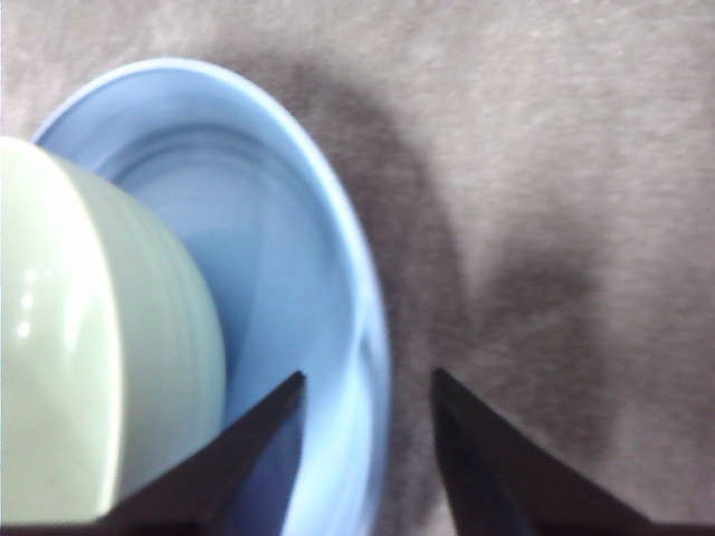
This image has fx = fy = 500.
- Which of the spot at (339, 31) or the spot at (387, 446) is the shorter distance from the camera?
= spot at (387, 446)
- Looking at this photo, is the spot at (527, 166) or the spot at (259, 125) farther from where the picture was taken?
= spot at (259, 125)
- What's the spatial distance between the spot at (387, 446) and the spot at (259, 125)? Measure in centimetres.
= 10
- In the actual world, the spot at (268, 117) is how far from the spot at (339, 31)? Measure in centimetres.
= 4
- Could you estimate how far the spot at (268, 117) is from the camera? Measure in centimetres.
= 14
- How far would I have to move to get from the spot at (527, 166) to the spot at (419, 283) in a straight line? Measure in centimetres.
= 4
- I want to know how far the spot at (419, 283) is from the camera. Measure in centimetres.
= 14
